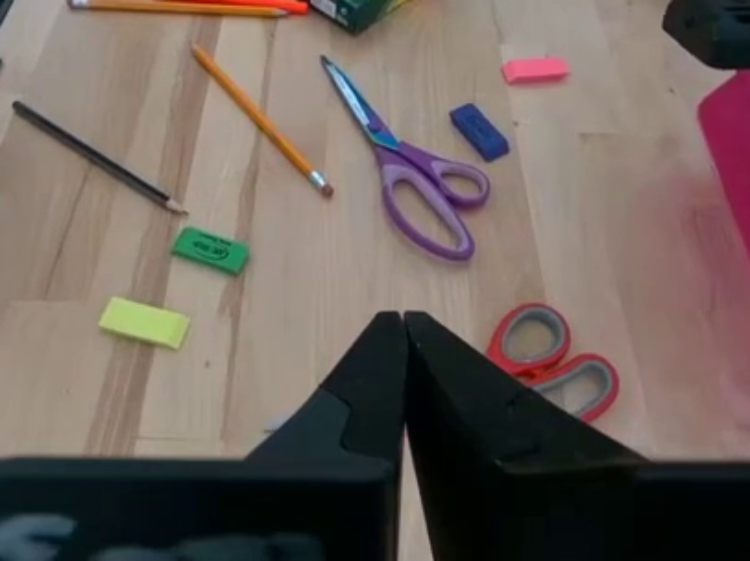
distance from fingertips to the red scissors: 25.2 cm
fingertip distance (the dark pencil): 41.3 cm
